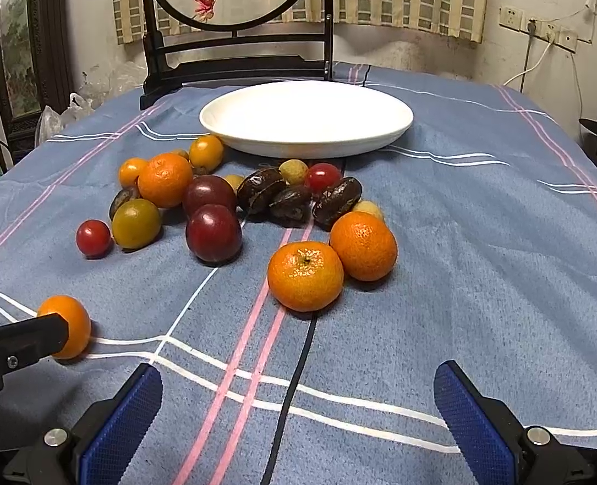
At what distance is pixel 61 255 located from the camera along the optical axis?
239mm

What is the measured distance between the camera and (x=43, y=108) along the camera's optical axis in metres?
1.203

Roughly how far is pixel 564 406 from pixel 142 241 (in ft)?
0.975

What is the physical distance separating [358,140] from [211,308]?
20.0cm

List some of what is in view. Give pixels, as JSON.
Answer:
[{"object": "thin black cable", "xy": [281, 424]}]

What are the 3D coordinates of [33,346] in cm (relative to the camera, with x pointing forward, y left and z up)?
(10.2, 10.9, -4.0)

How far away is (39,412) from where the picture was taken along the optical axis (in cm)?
13.0

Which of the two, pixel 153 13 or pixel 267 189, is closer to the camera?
pixel 267 189

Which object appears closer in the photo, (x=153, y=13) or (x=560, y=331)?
(x=560, y=331)

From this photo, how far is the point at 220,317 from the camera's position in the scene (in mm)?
186

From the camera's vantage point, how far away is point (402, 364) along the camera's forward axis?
15.9 centimetres

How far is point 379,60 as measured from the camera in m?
1.100

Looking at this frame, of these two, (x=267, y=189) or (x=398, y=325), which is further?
(x=267, y=189)

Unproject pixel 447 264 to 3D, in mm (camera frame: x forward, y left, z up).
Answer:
(219, -103, -14)

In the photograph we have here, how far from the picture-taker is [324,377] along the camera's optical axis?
15.8 cm

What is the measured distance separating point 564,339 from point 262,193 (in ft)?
0.764

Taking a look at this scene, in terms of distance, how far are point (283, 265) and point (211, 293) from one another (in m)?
0.051

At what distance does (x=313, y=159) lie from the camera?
33.3 centimetres
